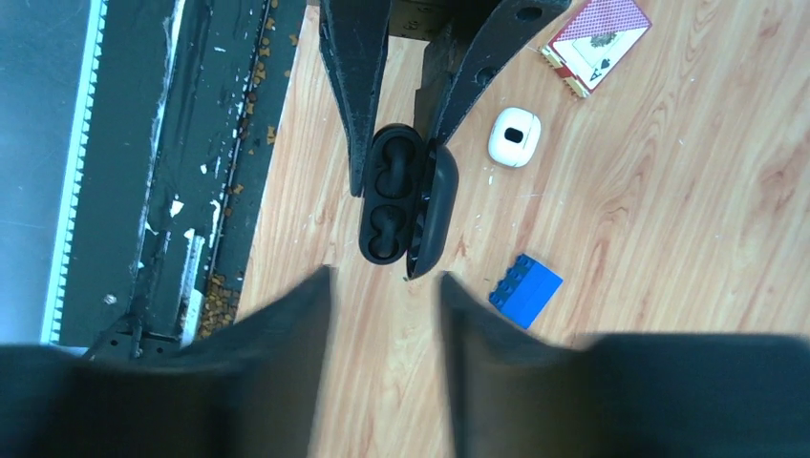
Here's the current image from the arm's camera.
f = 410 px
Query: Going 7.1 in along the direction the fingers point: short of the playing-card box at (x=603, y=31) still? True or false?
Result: true
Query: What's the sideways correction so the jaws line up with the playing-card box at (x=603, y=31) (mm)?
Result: About 195 mm to the right.
